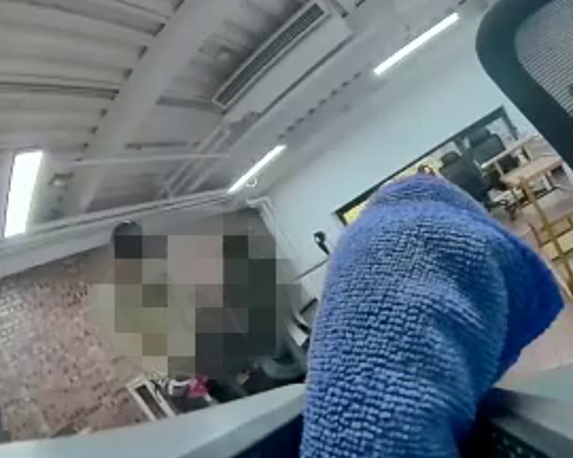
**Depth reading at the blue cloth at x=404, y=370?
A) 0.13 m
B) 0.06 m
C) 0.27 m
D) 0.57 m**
B)

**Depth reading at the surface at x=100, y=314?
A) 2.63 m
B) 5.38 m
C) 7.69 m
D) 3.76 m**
D)

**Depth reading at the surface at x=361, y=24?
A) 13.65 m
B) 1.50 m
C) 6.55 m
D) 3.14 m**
D)

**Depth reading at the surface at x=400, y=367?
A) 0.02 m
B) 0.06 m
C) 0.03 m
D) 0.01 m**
B)

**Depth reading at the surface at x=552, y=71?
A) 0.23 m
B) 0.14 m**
A)

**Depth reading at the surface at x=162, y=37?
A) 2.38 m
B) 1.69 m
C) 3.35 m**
A)

